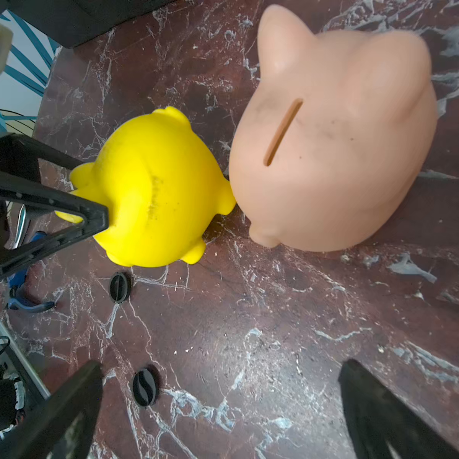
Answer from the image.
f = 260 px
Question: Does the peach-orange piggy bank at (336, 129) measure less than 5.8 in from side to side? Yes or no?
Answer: Yes.

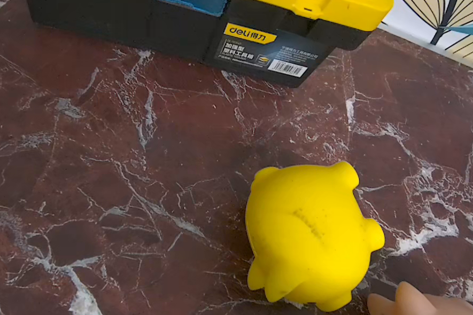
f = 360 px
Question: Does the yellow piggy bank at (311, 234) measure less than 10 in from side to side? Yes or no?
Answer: Yes.

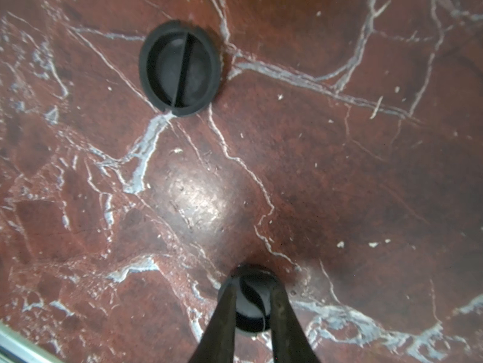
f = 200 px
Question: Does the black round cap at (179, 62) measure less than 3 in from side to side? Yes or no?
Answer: Yes.

